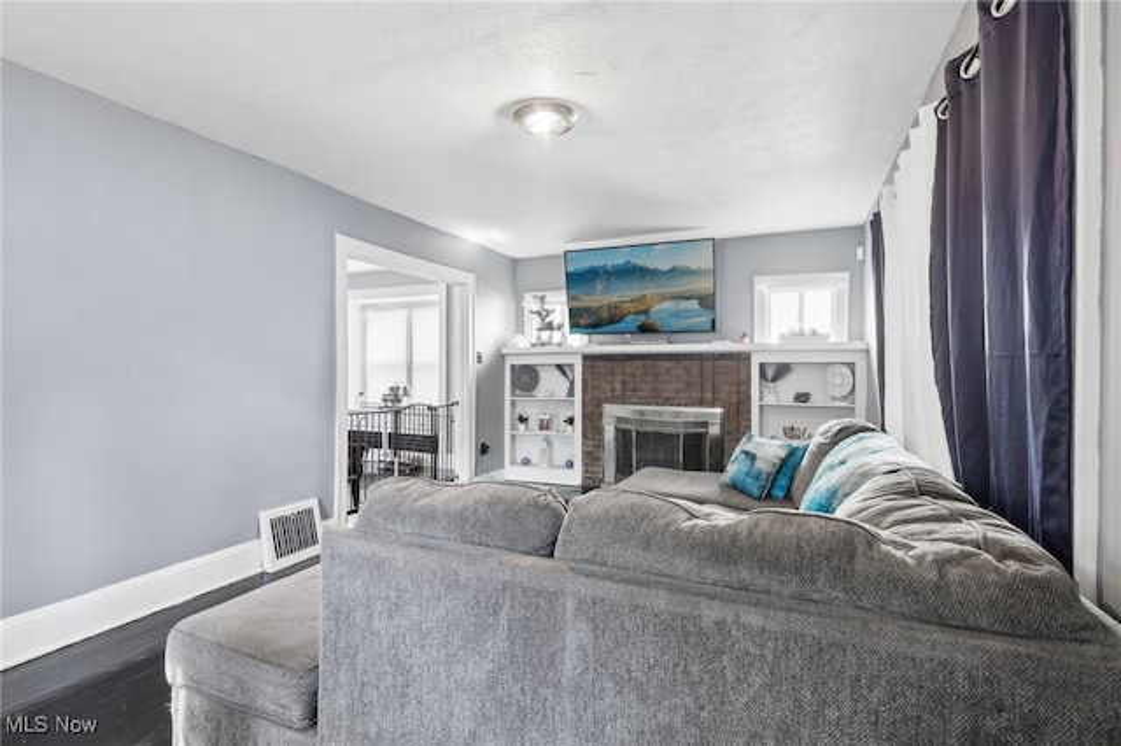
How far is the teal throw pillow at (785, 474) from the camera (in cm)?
323.6
